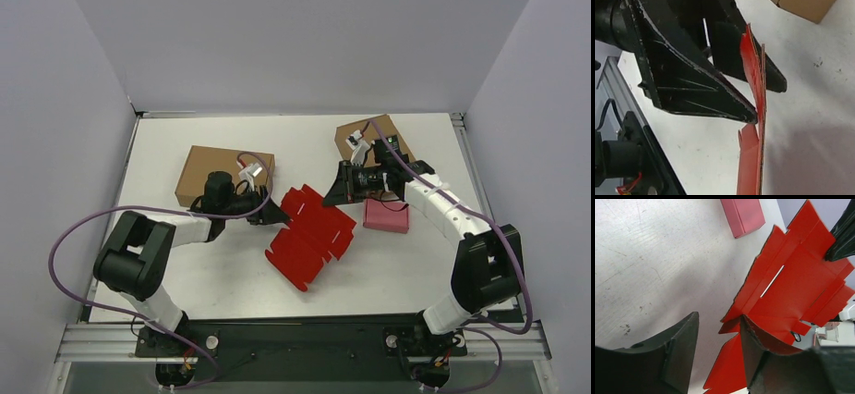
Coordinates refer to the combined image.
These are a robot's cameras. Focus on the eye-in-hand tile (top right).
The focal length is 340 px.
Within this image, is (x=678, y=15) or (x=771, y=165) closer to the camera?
(x=678, y=15)

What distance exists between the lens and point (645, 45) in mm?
232

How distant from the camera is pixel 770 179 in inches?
14.33

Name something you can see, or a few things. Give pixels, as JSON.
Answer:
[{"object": "sheet", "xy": [758, 143]}]

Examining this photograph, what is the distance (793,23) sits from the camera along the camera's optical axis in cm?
35.8

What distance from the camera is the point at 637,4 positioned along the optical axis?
21.8 centimetres

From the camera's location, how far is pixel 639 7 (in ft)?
0.716

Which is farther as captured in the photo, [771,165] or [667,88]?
[771,165]

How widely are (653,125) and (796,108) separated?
12.51 inches

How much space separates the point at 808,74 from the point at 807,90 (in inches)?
0.65

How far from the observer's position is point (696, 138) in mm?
484

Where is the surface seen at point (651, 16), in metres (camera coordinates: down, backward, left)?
(-0.052, -0.219, 0.047)

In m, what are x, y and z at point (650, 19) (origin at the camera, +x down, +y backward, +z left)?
(-0.050, -0.219, 0.048)

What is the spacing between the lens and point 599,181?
539 millimetres

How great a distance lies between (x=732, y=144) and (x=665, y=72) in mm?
194

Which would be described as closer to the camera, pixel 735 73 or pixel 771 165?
pixel 735 73

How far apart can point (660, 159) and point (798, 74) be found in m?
0.299

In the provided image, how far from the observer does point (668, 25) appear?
22.5cm
